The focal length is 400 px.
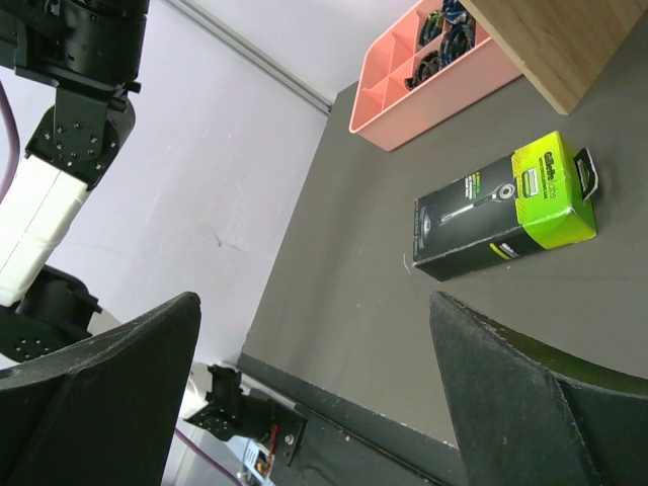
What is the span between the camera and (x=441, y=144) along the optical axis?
24.07 inches

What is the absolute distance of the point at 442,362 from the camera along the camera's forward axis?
0.133 meters

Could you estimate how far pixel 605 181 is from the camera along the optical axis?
382mm

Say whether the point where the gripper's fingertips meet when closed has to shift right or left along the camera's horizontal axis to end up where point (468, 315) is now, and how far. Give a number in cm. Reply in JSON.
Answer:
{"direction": "right", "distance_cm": 4.6}

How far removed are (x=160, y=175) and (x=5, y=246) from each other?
54.7 cm

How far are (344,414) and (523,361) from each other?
503 millimetres

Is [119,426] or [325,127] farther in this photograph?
[325,127]

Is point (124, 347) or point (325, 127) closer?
point (124, 347)

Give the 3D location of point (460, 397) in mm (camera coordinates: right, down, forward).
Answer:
(40, 45, 117)

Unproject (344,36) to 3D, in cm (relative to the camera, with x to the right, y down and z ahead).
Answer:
(4.6, -46.6, 87.7)

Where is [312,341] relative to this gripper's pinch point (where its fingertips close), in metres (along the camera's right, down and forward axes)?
(-0.016, 0.142, 0.525)

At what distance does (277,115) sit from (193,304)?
98.1cm

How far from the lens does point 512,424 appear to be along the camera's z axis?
0.280ft

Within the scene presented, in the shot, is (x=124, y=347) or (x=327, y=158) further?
(x=327, y=158)

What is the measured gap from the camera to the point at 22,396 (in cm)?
6.1

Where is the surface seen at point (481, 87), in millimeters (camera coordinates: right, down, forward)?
(223, -225, 557)

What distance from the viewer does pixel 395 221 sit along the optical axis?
2.061 ft

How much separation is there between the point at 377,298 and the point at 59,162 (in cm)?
42.0

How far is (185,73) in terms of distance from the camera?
3.024 feet

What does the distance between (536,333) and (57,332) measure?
49.0 cm

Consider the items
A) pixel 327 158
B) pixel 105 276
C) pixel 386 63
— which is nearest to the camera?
pixel 386 63

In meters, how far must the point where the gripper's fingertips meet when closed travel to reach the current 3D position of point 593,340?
0.303

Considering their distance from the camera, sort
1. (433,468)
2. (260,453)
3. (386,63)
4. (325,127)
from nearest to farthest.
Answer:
(433,468) < (260,453) < (386,63) < (325,127)

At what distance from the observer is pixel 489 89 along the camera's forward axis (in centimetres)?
55.8

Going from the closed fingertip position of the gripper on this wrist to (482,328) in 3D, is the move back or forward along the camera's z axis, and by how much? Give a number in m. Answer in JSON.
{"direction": "back", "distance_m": 0.044}

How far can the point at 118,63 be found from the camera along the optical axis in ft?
1.013

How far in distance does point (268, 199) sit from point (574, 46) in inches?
29.19
